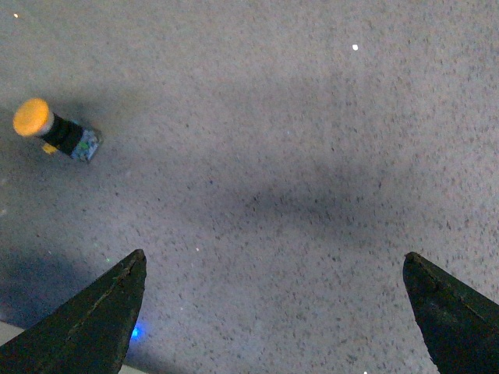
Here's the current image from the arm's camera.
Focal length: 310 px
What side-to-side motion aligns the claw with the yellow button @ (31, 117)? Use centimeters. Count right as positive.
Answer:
-21.1
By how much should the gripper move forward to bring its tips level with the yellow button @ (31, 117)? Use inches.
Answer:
8.1
